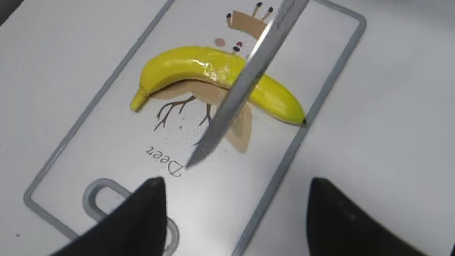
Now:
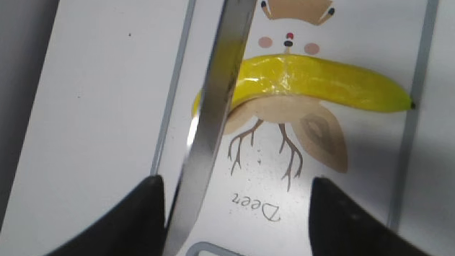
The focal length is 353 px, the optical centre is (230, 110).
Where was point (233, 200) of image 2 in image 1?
[148, 151]
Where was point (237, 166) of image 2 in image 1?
[161, 126]
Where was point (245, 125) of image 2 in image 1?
[180, 97]
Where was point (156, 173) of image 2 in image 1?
[90, 110]
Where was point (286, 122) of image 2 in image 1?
[213, 104]
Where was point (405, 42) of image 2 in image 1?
[316, 78]
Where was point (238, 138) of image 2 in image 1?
[170, 105]
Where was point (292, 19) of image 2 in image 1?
[245, 33]
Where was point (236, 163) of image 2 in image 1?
[162, 123]
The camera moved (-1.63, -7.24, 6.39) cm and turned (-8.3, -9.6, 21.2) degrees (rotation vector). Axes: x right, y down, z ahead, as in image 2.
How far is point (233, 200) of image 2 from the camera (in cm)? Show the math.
Same point in image 1: (148, 151)
Lens distortion: small
Corrected for the turn = (148, 151) rotated by (8.3, 9.6, -21.2) degrees = (218, 116)
Parallax in y = 116 - 200 = -84 px
Pixels from centre = 116 - 110 = 6 px
Depth = (focal length * move down - pixels from centre * move ahead) / parallax = (353 * (-7.24) - 6 * 6.39) / (-84) = (-2555.72 - 38.34) / (-84) = -2594.06 / (-84) = 30.9 cm
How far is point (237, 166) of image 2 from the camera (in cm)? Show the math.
Same point in image 1: (161, 126)
Lens distortion: small
Corrected for the turn = (161, 126) rotated by (8.3, 9.6, -21.2) degrees = (221, 89)
Parallax in y = 89 - 166 = -77 px
Pixels from centre = 89 - 110 = -21 px
Depth = (focal length * move down - pixels from centre * move ahead) / parallax = (353 * (-7.24) - (-21) * 6.39) / (-77) = (-2555.72 - (-134.19)) / (-77) = -2421.53 / (-77) = 31.4 cm
